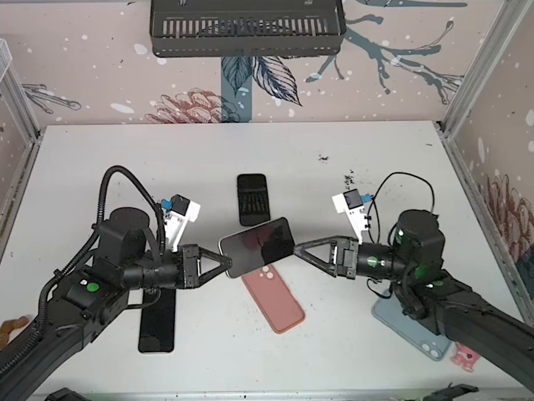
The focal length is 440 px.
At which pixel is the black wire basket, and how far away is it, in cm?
(183, 22), 95.8 cm
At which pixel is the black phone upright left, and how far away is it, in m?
(162, 341), 0.857 m
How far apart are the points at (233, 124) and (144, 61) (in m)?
0.314
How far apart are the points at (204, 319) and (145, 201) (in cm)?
32.4
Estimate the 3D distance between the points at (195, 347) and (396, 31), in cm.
85.2
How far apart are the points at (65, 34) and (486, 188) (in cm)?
111.5
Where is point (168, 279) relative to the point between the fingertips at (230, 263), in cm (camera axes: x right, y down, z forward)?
-9.6, 0.8, -7.2
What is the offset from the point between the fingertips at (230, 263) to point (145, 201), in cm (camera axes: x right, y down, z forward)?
-13.8, -10.6, -2.3
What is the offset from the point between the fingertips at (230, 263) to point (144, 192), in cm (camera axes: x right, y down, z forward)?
-14.0, -12.1, -2.5
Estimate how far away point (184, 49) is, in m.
0.931
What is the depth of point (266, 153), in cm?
120.2
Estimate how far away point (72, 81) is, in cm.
116.0
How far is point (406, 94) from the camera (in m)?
1.196
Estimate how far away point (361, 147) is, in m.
1.193
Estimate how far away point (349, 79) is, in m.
1.168
